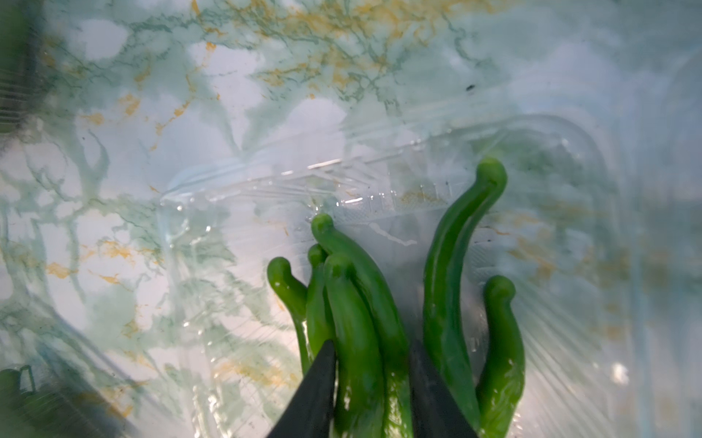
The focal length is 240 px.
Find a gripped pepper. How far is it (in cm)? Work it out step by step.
Pixel: (359, 408)
Endpoints: (336, 347), (378, 344)
Size in the image = sqrt((378 - 336)^2 + (347 - 344)^2) = 42 px
Real size: about 1.5 cm
Depth = focal length * real size / size in the image = 240 * 1.5 / 42 = 8.6 cm
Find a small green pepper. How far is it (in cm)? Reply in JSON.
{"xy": [337, 244], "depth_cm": 11.4}
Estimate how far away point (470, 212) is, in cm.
10.5
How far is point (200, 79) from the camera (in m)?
0.14
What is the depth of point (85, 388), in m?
0.19
